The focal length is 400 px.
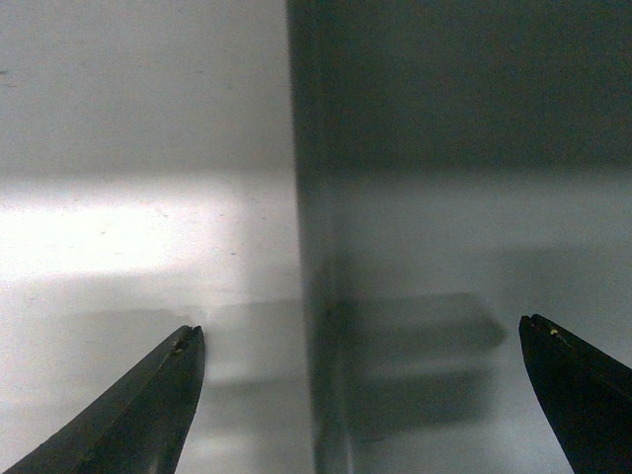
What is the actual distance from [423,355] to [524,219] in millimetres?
49

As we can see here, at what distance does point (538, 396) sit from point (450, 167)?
0.063 metres

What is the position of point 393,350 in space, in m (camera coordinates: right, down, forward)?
(0.018, 0.029, 0.109)

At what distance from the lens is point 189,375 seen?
0.301 feet

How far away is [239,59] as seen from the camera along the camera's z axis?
0.358 ft

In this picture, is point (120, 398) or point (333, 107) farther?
point (333, 107)

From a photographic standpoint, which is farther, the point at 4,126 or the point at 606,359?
the point at 4,126

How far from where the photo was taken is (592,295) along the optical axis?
0.116 meters

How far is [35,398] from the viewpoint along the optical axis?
9.9 cm

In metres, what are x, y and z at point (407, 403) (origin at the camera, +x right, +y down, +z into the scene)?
(0.022, 0.044, 0.109)

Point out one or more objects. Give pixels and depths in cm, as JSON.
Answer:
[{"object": "shelf", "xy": [138, 227], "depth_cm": 10.4}, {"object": "tray", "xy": [464, 227], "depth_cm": 11.2}]

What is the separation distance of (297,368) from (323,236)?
0.035 meters

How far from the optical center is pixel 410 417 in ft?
0.357

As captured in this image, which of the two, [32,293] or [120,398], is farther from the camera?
[32,293]

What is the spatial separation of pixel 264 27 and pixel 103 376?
10.3cm

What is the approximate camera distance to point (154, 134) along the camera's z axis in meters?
0.107

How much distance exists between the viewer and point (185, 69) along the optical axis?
108 mm

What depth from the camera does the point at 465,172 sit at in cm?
11.5
